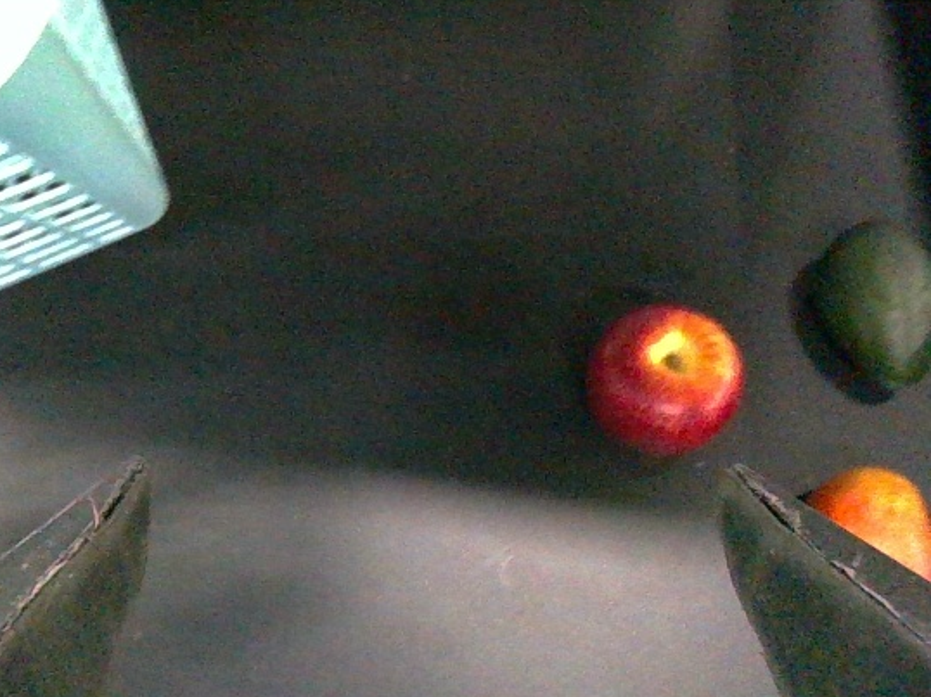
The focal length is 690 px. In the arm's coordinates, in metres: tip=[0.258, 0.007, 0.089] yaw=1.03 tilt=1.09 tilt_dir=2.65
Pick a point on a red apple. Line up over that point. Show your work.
Red apple: pixel (663, 381)
Going straight down, the gripper lands at: (443, 689)
Gap right in the image ≈ 0.124 m
Gap up in the image ≈ 0.142 m
Image right, in the arm's axes = (cos(yaw), sin(yaw)) = (cos(1.03), sin(1.03)) = (0.515, 0.857)
Image up, in the arm's axes = (-sin(yaw), cos(yaw)) = (-0.857, 0.515)
Move = gap right × image right + gap up × image up = 0.124 × (0.515, 0.857) + 0.142 × (-0.857, 0.515) = (-0.058, 0.179) m
Target = tip + move = (0.258, 0.007) + (-0.058, 0.179) = (0.200, 0.186) m
Distance to move = √((-0.058)² + 0.179²) = 0.188 m
Lined up already (within 0.02 m)? 0.188 ≥ 0.02, so no
